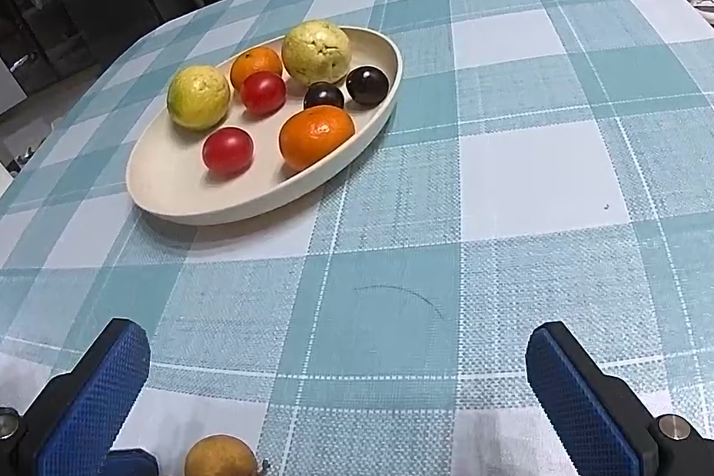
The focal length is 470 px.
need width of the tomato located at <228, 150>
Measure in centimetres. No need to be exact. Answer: around 3 cm
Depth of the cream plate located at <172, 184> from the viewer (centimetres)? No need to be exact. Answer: around 31 cm
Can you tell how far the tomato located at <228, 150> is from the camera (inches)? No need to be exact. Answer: around 11 in
